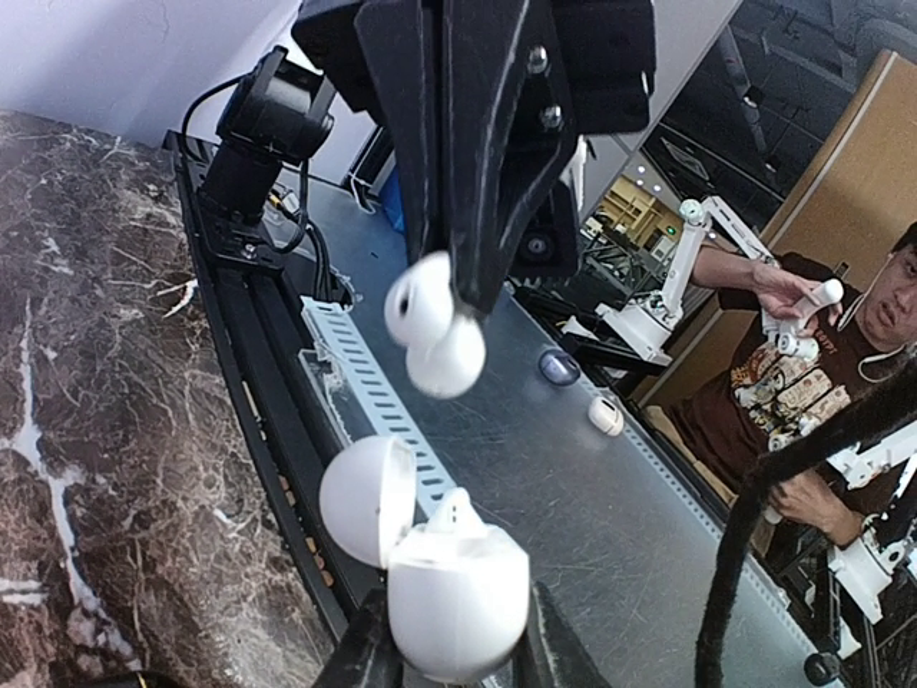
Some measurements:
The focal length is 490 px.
The true width of the glossy white earbud at [419, 301] is 1.3 cm.
